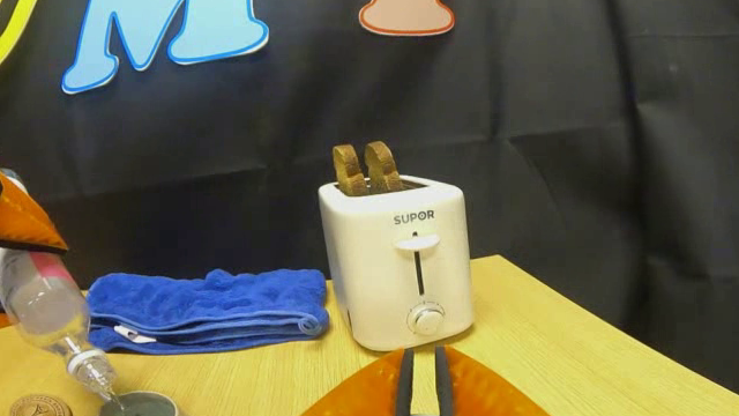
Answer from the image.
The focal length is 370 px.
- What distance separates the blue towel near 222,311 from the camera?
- 352mm.
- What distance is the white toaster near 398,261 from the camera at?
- 309mm.
